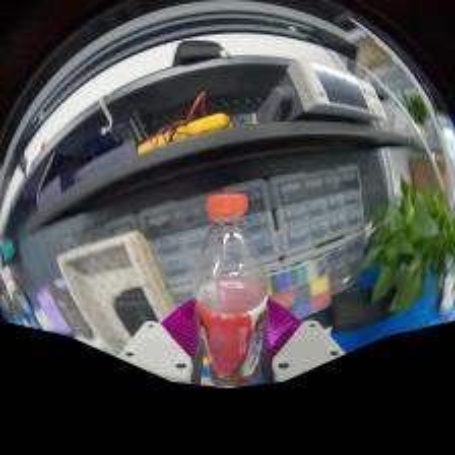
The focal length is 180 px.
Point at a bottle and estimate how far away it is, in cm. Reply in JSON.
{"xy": [230, 277], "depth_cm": 10.0}
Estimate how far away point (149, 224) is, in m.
0.348
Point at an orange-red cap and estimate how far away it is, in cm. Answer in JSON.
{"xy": [220, 206], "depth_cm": 10.3}
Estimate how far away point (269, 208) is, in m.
0.365
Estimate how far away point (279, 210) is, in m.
0.367
